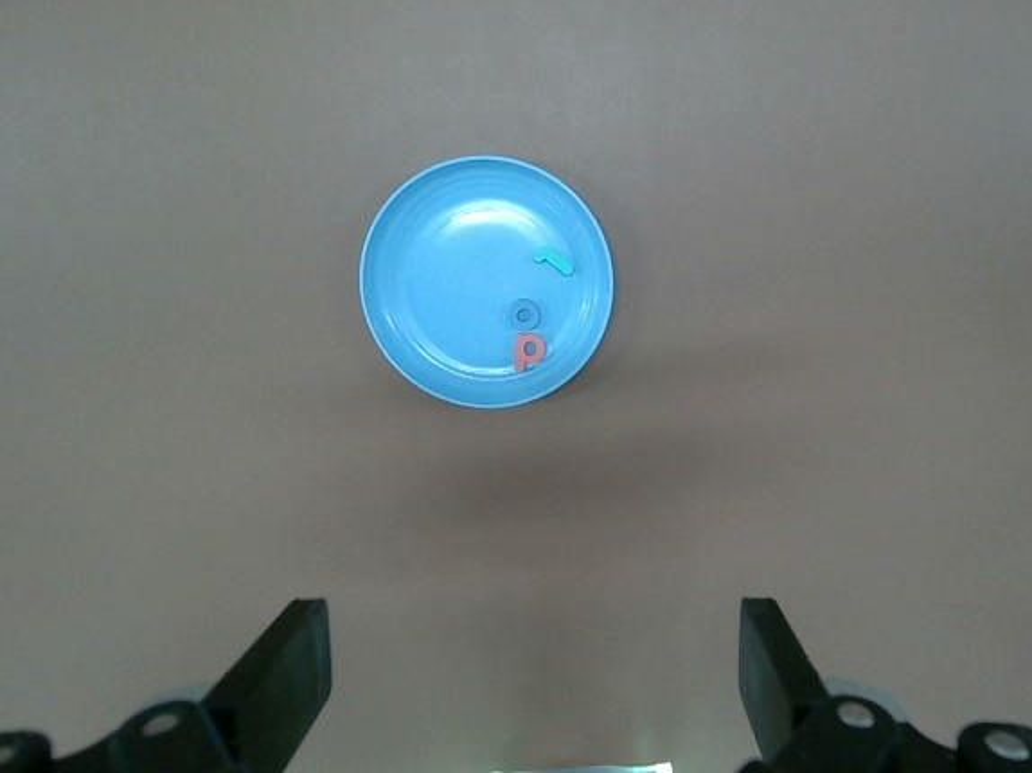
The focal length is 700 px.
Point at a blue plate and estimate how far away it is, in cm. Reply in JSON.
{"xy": [432, 286], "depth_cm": 56.2}
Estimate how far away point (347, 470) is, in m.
0.59
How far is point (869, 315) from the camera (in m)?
0.58
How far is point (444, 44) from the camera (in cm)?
53.4
